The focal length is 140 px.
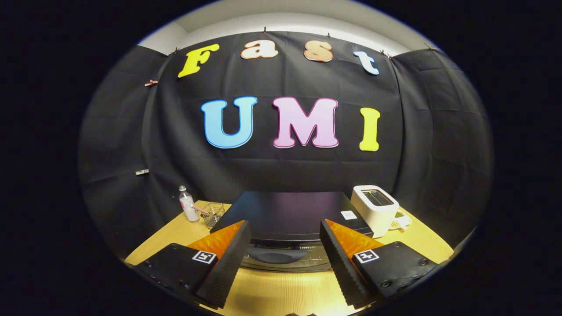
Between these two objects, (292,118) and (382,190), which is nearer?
(382,190)

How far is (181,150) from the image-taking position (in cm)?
65.9

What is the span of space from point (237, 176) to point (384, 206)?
0.689 m

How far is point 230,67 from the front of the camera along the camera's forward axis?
2.008 ft

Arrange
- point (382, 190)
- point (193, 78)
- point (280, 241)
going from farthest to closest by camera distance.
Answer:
point (193, 78) → point (382, 190) → point (280, 241)

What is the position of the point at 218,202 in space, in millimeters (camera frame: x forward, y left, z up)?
(751, 389, -257)

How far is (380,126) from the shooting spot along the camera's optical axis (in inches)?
29.59

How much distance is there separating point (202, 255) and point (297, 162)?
702 mm

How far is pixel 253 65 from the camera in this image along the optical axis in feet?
2.052

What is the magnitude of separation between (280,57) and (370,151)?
85.2 centimetres

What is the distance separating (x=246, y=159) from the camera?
0.731 metres

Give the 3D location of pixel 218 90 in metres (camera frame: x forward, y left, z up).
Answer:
(0.643, 0.376, 0.471)

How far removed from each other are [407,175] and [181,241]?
1350 mm

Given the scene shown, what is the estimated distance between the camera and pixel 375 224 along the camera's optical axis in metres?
0.358

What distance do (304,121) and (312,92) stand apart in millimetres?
203

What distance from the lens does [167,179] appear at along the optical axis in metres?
0.666

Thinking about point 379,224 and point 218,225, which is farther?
point 379,224

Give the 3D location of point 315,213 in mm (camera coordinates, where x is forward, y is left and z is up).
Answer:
(300, -66, -128)

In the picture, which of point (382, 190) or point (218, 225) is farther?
point (382, 190)

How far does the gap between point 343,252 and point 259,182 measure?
27.87 inches

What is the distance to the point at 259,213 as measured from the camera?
0.307 m

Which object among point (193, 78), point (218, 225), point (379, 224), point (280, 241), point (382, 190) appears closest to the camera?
point (280, 241)

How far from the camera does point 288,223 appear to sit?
0.876 ft
